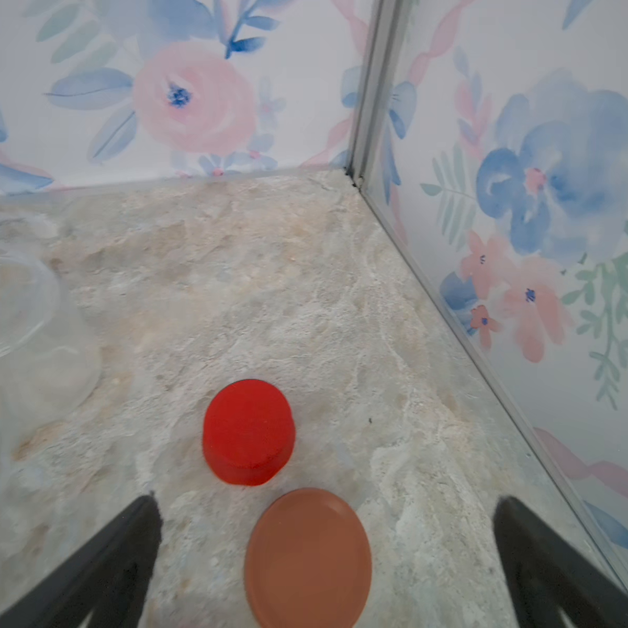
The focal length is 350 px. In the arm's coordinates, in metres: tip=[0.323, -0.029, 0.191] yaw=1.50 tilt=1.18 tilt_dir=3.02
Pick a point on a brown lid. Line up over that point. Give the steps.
Brown lid: at (307, 554)
Spot straight below the gripper: (298, 585)
Error right in the image ≈ 0.005 m
Error up in the image ≈ 0.014 m
Image right, in the arm's axes = (cos(yaw), sin(yaw)) = (cos(1.50), sin(1.50)) = (0.071, 0.997)
Image up, in the arm's axes = (-sin(yaw), cos(yaw)) = (-0.997, 0.071)
Move = error right · image right + error up · image up = 0.005 · (0.071, 0.997) + 0.014 · (-0.997, 0.071) = (-0.014, 0.006) m
Goal = tip + move = (0.323, -0.029) + (-0.014, 0.006) = (0.309, -0.023) m
Distance to move = √((-0.014)² + 0.006²) = 0.015 m
Lined up before the move (within 0.02 m)? 0.015 < 0.02, so yes
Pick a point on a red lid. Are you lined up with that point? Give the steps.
Red lid: at (248, 430)
Spot straight below the gripper: (298, 585)
Error right in the image ≈ -0.044 m
Error up in the image ≈ 0.083 m
Image right, in the arm's axes = (cos(yaw), sin(yaw)) = (cos(1.50), sin(1.50)) = (0.071, 0.997)
Image up, in the arm's axes = (-sin(yaw), cos(yaw)) = (-0.997, 0.071)
Move = error right · image right + error up · image up = -0.044 · (0.071, 0.997) + 0.083 · (-0.997, 0.071) = (-0.086, -0.038) m
Goal = tip + move = (0.323, -0.029) + (-0.086, -0.038) = (0.237, -0.067) m
Distance to move = √((-0.086)² + (-0.038)²) = 0.094 m
Lined up (within 0.02 m)? 0.094 ≥ 0.02, so no
